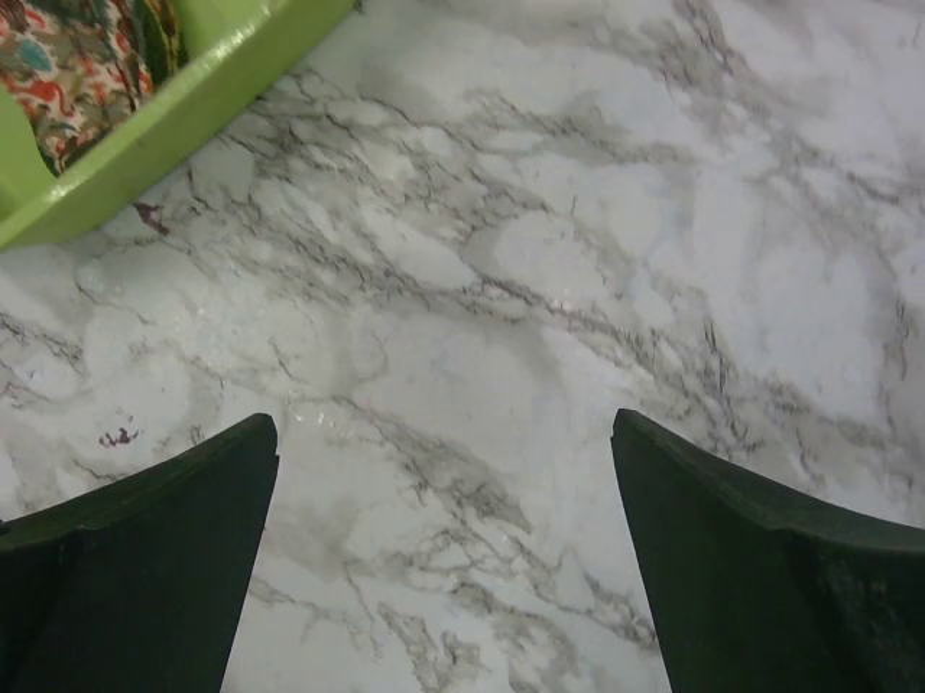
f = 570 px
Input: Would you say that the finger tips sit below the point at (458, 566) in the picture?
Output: No.
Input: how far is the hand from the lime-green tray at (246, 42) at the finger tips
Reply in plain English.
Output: Measured from the fingertips, the lime-green tray is 20.3 cm away.
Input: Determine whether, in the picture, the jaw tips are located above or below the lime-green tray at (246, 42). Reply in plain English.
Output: The jaw tips appear below the lime-green tray at (246, 42) in the picture.
